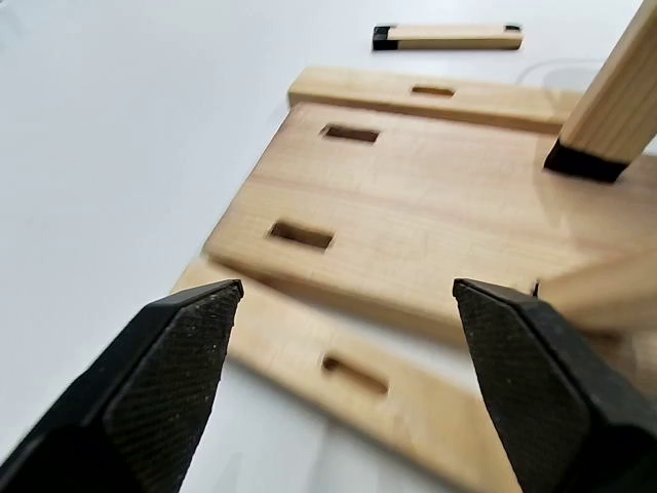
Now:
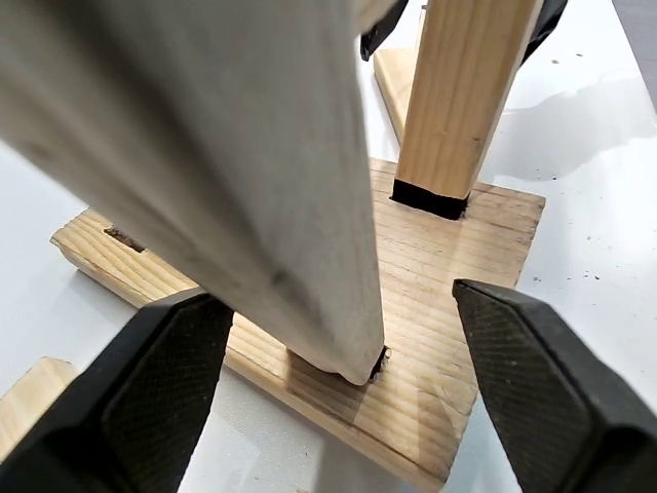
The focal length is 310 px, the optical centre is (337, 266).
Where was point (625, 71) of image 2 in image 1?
out of view
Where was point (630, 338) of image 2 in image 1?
out of view
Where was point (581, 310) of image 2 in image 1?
out of view
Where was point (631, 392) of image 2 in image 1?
on the gripper
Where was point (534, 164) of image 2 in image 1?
hidden
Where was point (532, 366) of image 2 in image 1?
on the gripper
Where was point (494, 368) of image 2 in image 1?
on the gripper
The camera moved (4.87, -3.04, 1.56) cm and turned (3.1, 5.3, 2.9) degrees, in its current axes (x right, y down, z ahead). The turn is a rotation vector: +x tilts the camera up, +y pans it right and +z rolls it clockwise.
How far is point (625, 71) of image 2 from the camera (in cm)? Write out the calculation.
In image 1: out of view, so can't triangulate
Estimated depth ≈ 28.9 cm
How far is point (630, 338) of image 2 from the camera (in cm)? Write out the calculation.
In image 1: out of view, so can't triangulate
Estimated depth ≈ 16.5 cm
